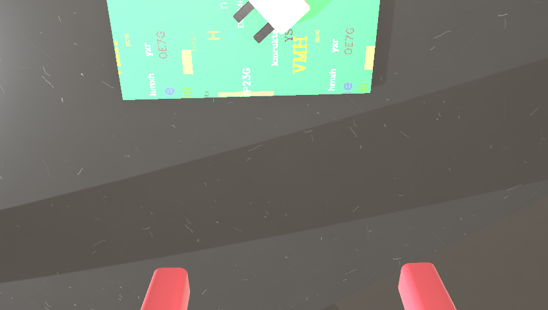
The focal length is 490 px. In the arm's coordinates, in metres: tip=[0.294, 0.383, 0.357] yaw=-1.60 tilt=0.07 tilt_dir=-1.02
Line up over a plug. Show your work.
Plug: pixel (274, 14)
Going straight down, the gripper lands at: (252, 10)
Offset right in the picture ≈ 0.015 m
Offset up in the picture ≈ 0.002 m
Picture right, in the arm's axes = (cos(yaw), sin(yaw)) = (cos(-1.60), sin(-1.60)) = (-0.029, -1.000)
Picture up, in the arm's axes = (-sin(yaw), cos(yaw)) = (1.000, -0.029)
Move = offset right * picture right + offset up * picture up = 0.015 * (-0.029, -1.000) + 0.002 * (1.000, -0.029) = (0.002, -0.015) m
Target = tip + move = (0.294, 0.383) + (0.002, -0.015) = (0.296, 0.368) m
Length of the move = sqrt(0.002^2 + (-0.015)^2) = 0.015 m
Lined up already (within 0.02 m)? 0.015 < 0.02, so yes
